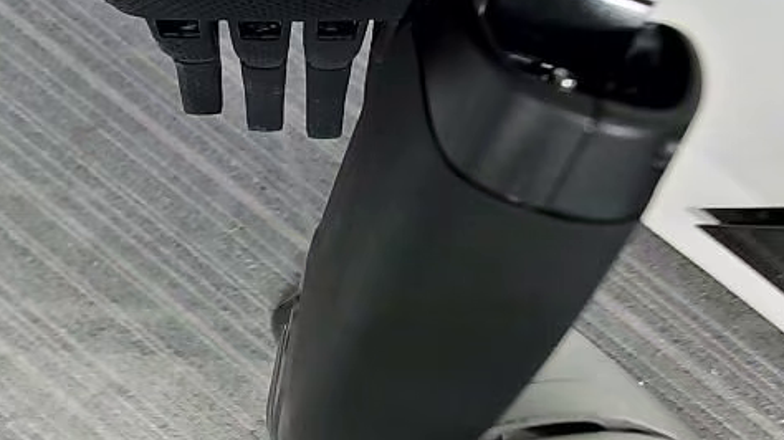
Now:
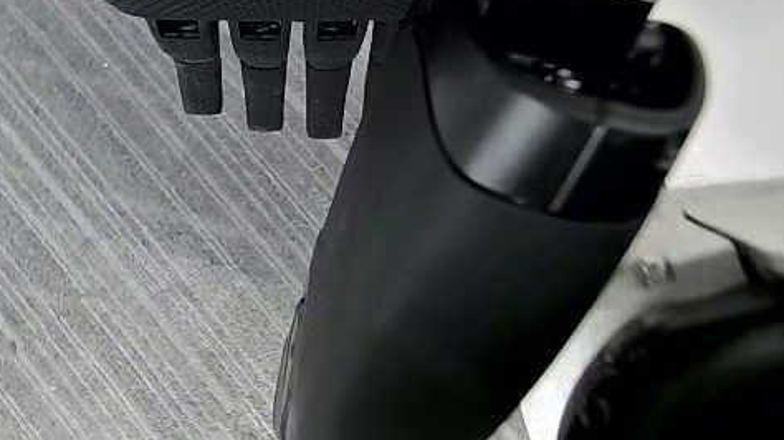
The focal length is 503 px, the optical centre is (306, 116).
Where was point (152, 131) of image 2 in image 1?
[54, 224]
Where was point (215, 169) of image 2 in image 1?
[129, 251]
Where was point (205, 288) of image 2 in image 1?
[141, 382]
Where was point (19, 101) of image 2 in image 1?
out of view
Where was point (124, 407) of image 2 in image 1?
out of view
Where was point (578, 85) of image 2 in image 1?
on the gripper
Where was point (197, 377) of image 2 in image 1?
out of view
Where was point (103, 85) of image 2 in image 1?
out of view
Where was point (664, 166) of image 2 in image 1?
on the gripper
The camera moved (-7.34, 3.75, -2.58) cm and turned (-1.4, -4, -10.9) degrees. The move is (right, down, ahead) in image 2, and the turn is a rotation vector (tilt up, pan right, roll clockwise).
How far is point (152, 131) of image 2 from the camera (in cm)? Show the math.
Same point in image 1: (54, 224)
Lens distortion: small
Without the rotation = (54, 224) rotated by (1.4, 4, 10.9) degrees = (83, 164)
Parallax in x = 83 - 152 = -69 px
Pixels from centre = 83 - 306 = -223 px
Depth = (focal length × move right - pixels from centre × move ahead) / parallax = (503 × (-7.34) - (-223) × (-2.58)) / (-69) = (-3692.02 - 575.34) / (-69) = -4267.36 / (-69) = 61.8 cm
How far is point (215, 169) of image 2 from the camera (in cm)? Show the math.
Same point in image 1: (129, 251)
Lens distortion: small
Without the rotation = (129, 251) rotated by (1.4, 4, 10.9) degrees = (148, 204)
Parallax in x = 148 - 215 = -67 px
Pixels from centre = 148 - 306 = -158 px
Depth = (focal length × move right - pixels from centre × move ahead) / parallax = (503 × (-7.34) - (-158) × (-2.58)) / (-67) = (-3692.02 - 407.64) / (-67) = -4099.66 / (-67) = 61.2 cm
